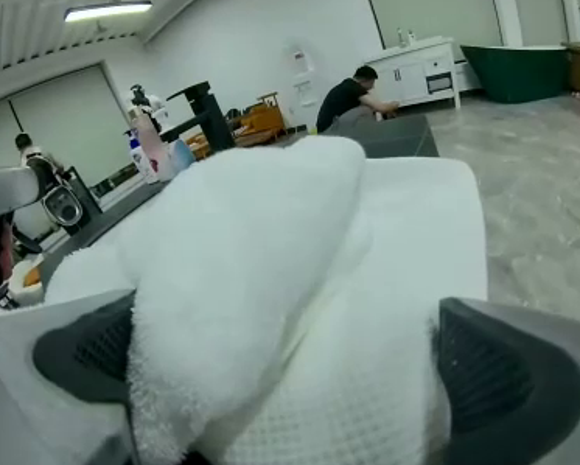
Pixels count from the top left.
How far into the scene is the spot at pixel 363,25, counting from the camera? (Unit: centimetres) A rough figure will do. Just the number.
220
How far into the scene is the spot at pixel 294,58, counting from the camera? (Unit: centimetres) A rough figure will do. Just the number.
267
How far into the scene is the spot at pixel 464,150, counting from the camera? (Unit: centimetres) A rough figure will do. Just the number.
152
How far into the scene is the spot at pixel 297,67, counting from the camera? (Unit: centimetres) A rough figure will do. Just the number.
286
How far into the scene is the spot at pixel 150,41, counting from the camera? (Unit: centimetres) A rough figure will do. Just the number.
325
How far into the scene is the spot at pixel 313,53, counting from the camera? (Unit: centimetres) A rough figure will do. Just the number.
265
